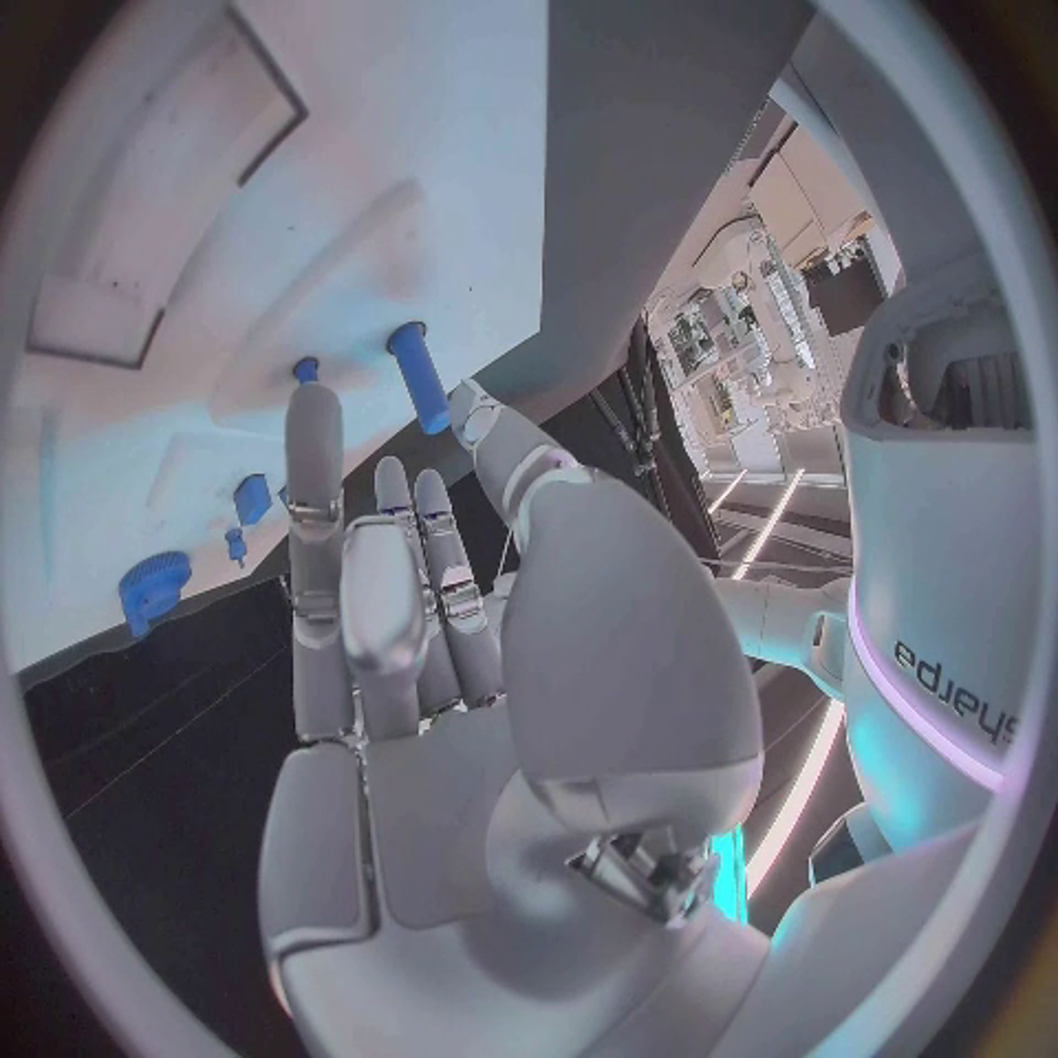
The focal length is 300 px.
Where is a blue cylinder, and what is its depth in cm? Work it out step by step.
Pixel: (406, 342)
Endpoints: (402, 327), (434, 432)
Size in pixels = √((434 - 402)² + (432 - 327)²) = 110 px
Real size ≈ 4.6 cm
Distance from the camera = focal length · real size / size in pixels = 300 · 4.6 / 110 = 12.5 cm
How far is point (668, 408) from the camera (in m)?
1.370
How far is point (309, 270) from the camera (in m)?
0.069
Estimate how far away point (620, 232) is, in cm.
15.2
